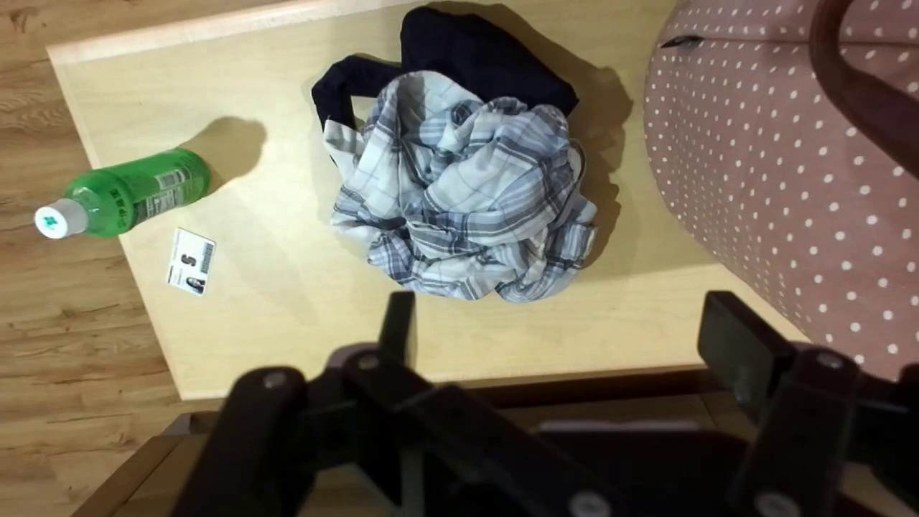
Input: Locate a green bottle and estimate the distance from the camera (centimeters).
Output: (147, 189), 54 cm
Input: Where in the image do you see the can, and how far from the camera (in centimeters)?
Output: Not in frame.
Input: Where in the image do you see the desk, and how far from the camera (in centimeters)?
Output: (287, 345), 73 cm
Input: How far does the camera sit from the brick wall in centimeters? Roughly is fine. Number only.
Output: Brick wall not found.
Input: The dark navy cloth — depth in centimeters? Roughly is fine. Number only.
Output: 51
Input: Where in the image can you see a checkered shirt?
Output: (467, 194)
